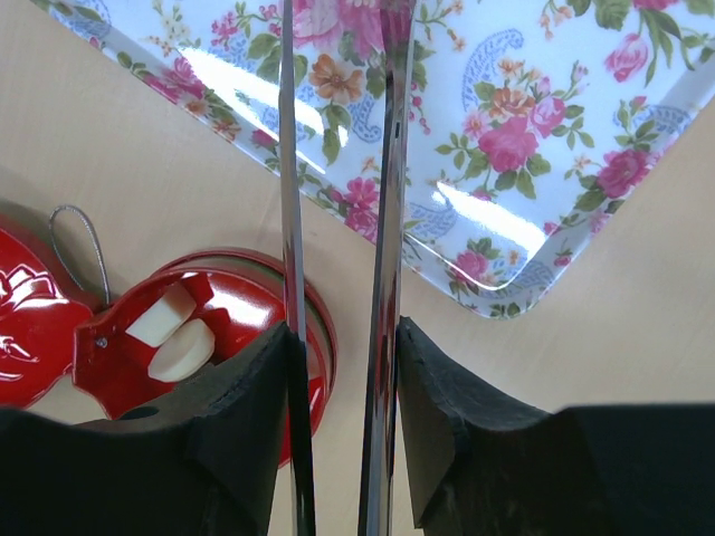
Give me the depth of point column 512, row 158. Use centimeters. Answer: 20.5 centimeters
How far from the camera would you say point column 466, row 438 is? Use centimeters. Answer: 4.8 centimeters
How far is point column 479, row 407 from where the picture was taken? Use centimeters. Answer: 7.5 centimeters
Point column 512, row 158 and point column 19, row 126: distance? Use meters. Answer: 0.237 meters
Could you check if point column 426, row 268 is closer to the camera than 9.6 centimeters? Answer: no
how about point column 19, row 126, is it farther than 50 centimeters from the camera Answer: no
